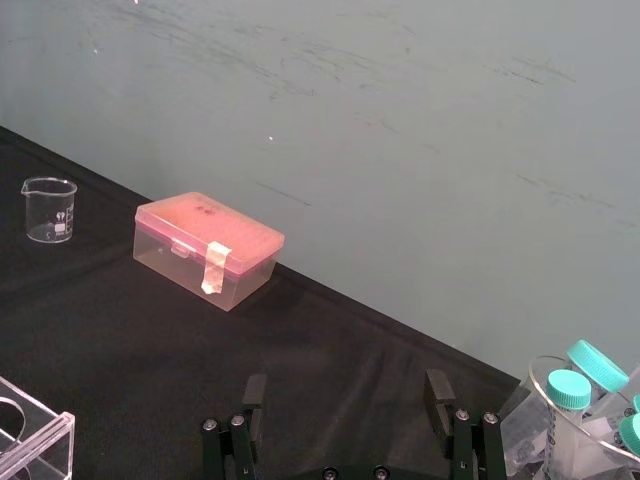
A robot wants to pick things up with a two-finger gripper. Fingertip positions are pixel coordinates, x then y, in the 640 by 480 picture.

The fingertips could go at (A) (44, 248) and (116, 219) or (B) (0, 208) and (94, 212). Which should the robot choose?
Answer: B

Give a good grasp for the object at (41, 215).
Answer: [[7, 213], [88, 217]]

